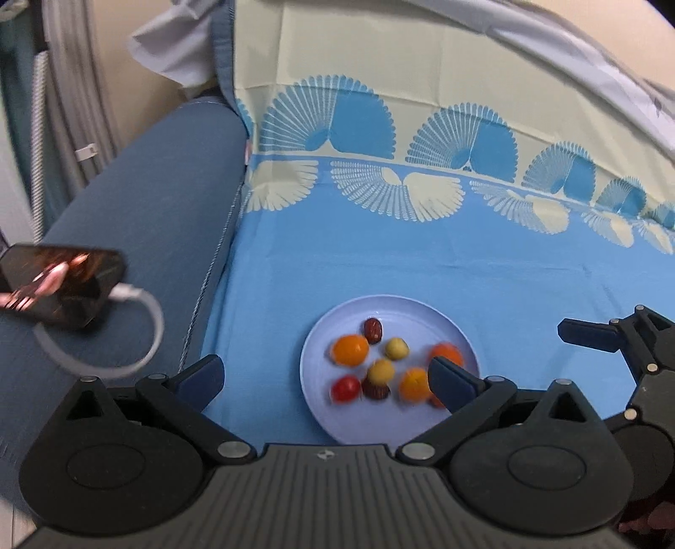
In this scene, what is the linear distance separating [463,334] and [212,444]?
0.336 metres

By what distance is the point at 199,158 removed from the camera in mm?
388

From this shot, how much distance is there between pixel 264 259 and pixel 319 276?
0.275ft

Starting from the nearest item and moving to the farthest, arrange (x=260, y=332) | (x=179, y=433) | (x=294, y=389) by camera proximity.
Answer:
(x=179, y=433) → (x=294, y=389) → (x=260, y=332)

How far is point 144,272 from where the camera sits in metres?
0.239

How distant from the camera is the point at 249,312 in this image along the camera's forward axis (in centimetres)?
37.3

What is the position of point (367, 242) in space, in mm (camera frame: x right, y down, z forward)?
(59, -61, 482)

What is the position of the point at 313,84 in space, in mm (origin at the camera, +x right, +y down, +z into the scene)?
(-29, -364, 497)

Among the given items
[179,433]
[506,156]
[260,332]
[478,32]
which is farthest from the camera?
[506,156]

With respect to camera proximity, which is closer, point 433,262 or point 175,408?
point 175,408

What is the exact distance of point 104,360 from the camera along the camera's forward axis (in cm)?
17.2

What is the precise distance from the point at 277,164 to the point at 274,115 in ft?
0.312

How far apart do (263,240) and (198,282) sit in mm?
155

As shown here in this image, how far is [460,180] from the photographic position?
23.87 inches

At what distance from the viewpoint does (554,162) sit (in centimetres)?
57.8

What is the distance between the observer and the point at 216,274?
39.7 centimetres

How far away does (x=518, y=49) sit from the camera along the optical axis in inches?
16.86

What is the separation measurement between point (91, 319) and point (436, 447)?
209 mm

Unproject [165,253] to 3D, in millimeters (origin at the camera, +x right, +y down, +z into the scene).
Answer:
(-157, -28, 272)

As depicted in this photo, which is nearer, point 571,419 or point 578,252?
point 571,419

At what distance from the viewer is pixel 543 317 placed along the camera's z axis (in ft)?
1.278

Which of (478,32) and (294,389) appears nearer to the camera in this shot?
(294,389)

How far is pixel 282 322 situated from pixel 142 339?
0.189 meters
